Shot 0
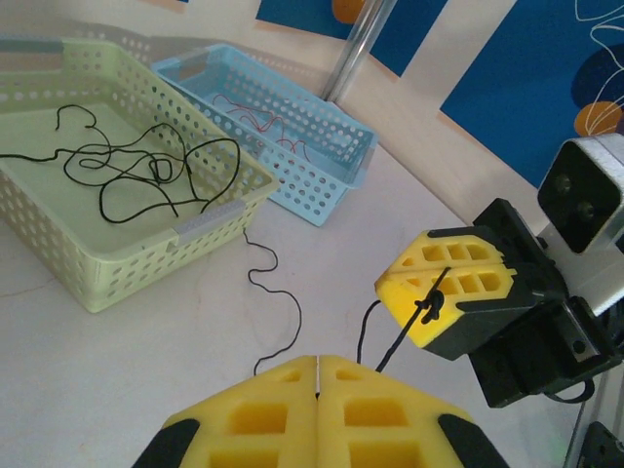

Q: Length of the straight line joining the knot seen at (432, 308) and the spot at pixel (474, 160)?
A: 62.5 cm
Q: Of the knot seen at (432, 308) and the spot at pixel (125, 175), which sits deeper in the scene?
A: The spot at pixel (125, 175)
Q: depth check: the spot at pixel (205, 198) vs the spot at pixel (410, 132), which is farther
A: The spot at pixel (410, 132)
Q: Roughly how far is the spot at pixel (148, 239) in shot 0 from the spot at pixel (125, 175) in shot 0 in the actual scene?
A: 18.4 cm
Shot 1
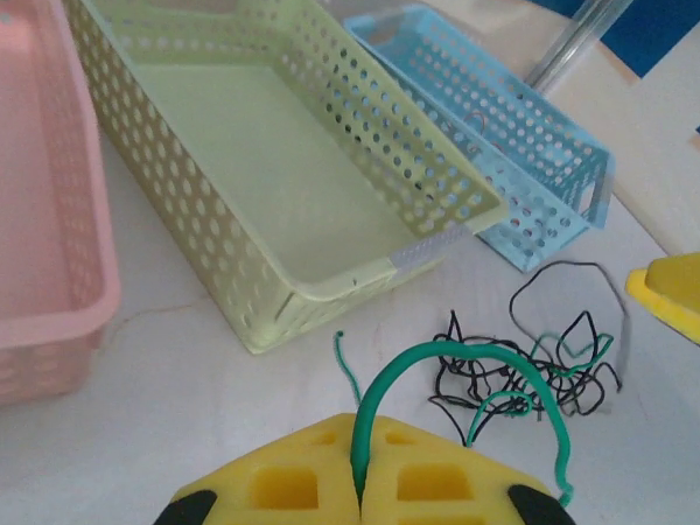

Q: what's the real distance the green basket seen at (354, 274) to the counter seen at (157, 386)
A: 11.6 cm
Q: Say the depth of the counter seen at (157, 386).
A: 23.3 cm
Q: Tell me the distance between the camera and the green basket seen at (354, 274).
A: 22.4 cm
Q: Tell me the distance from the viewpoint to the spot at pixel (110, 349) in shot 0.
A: 29.5 cm
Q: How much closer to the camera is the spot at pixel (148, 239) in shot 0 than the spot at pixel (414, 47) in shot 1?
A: 28.6 cm
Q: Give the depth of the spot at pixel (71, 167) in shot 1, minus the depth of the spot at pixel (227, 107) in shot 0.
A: -39.8 cm
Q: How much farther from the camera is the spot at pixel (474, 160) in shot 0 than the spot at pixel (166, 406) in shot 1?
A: 49.2 cm
